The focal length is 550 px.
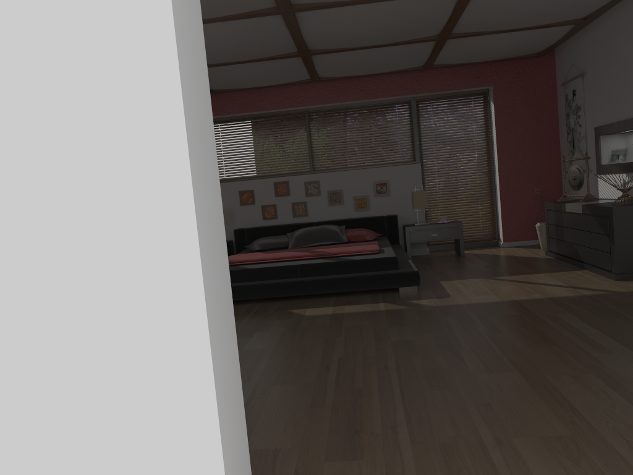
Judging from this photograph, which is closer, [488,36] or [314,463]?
[314,463]

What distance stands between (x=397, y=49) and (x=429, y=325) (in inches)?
128

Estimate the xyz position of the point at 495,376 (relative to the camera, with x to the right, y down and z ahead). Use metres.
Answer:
(0.86, 0.67, 2.64)

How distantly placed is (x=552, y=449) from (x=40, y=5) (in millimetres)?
1968

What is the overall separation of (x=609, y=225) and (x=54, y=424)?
4.64 m

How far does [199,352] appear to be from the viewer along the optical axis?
1.03 meters

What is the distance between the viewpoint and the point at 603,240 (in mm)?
4727

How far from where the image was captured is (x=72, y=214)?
40.5 inches

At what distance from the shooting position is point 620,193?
18.2 ft

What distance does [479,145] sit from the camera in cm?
734

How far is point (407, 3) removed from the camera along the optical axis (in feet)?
14.1

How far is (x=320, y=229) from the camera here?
6.61 meters

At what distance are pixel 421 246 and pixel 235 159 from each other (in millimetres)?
2825

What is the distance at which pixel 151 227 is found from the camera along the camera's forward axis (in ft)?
3.34

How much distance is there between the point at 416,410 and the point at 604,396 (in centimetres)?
79

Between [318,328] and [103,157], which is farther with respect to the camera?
[318,328]

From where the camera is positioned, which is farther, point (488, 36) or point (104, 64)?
point (488, 36)

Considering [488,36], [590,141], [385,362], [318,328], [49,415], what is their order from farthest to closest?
[590,141], [488,36], [318,328], [385,362], [49,415]

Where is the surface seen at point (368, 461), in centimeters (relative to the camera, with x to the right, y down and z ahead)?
(18, 79, 193)

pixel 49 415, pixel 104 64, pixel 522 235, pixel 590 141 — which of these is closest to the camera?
pixel 104 64

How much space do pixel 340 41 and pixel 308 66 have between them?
1032 millimetres

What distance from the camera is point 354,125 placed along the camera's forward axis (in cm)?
750

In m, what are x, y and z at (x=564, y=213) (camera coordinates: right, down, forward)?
(2.53, -0.25, 5.59)
